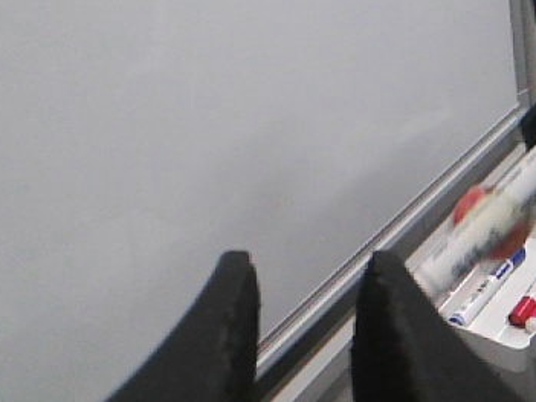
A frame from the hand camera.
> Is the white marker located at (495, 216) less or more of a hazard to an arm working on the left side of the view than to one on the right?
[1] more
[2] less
2
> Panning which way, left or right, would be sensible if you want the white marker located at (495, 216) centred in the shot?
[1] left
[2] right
2
